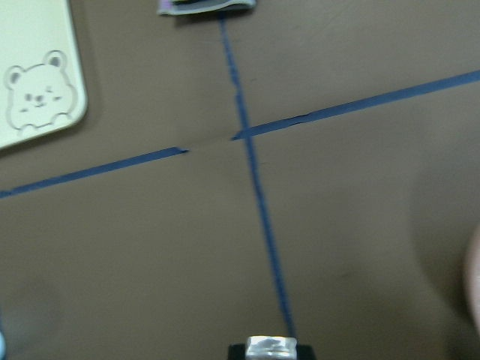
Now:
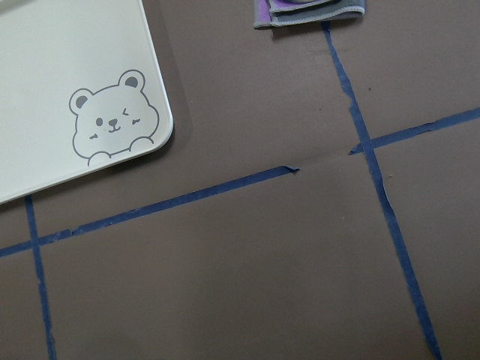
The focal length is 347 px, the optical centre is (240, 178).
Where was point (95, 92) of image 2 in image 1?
[26, 69]
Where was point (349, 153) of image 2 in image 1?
[231, 139]
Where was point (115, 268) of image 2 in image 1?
[40, 226]
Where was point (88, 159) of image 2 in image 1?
[19, 130]
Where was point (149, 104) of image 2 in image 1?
[68, 83]
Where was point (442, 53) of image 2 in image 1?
[321, 48]
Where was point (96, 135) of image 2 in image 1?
[26, 109]
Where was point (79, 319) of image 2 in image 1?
[12, 264]
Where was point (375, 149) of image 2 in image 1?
[253, 137]
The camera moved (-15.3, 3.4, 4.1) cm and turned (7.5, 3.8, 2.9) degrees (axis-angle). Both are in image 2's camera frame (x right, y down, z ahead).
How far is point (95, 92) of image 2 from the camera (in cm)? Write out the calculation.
In image 1: (26, 69)
Lens distortion: small
Without the rotation = (26, 69) rotated by (-7.5, -3.8, -2.9) degrees = (-4, 125)
Parallax in x = -4 - 95 = -99 px
Pixels from centre = -4 - 240 = -244 px
Depth = (focal length × move right - pixels from centre × move ahead) / parallax = (347 × (-15.3) - (-244) × 4.1) / (-99) = (-5309.1 - (-1000.4)) / (-99) = -4308.7 / (-99) = 43.5 cm
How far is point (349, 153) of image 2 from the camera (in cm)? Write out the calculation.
In image 1: (231, 139)
Lens distortion: small
Without the rotation = (231, 139) rotated by (-7.5, -3.8, -2.9) degrees = (207, 186)
Parallax in x = 207 - 349 = -142 px
Pixels from centre = 207 - 240 = -33 px
Depth = (focal length × move right - pixels from centre × move ahead) / parallax = (347 × (-15.3) - (-33) × 4.1) / (-142) = (-5309.1 - (-135.3)) / (-142) = -5173.8 / (-142) = 36.4 cm
